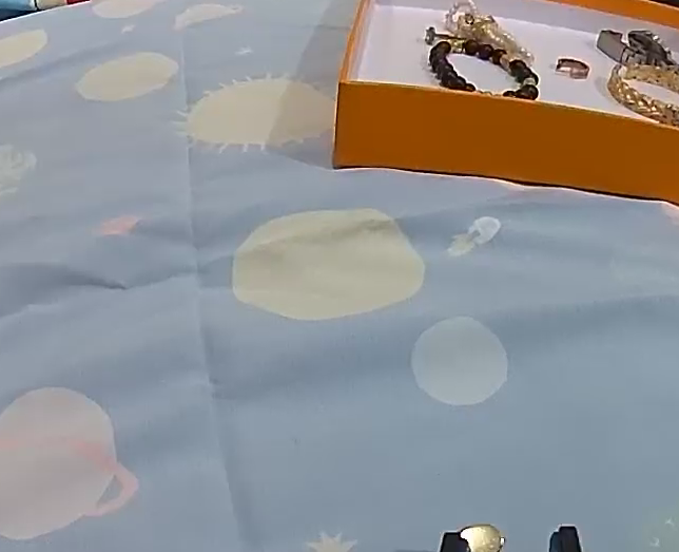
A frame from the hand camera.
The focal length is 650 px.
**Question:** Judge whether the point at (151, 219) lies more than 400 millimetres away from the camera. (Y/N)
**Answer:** N.

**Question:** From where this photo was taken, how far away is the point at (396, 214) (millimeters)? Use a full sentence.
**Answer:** In camera coordinates, the point at (396, 214) has a depth of 206 millimetres.

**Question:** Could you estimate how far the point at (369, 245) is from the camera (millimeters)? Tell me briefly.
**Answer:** The depth at the point at (369, 245) is 194 millimetres.

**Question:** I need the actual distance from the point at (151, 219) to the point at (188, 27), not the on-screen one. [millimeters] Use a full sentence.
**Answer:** The direct distance between the point at (151, 219) and the point at (188, 27) works out to 181 millimetres.

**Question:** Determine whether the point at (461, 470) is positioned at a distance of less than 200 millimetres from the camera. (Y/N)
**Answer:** Y.

